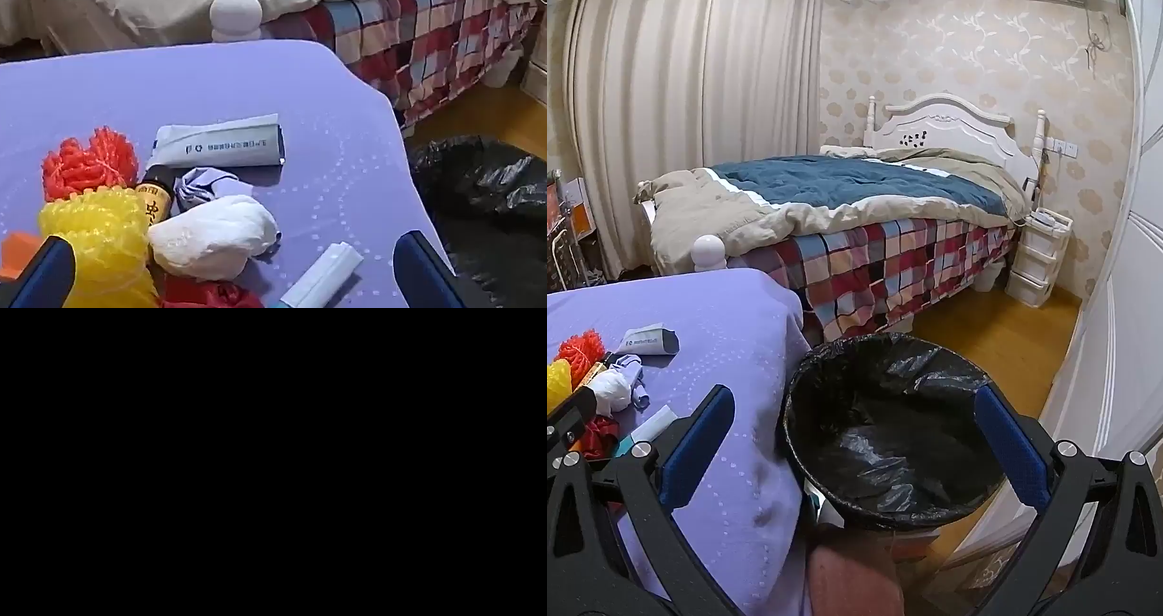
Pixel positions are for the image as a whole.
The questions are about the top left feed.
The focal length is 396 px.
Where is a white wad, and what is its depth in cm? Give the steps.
Position in the image: (211, 235)
Opposite edges: (157, 264), (274, 219)
Span in pixels = sqrt((274 - 157)^2 + (264 - 219)^2) = 125 px
Physical span: about 6.0 cm
Distance from the camera = focal length * physical span / span in pixels = 396 * 6.0 / 125 = 19.0 cm
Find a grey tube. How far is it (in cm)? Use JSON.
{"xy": [220, 141], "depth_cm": 25.6}
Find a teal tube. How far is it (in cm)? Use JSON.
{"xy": [307, 296], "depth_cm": 17.8}
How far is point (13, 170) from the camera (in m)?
0.269
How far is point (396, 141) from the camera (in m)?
0.295
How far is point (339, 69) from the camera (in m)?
0.370
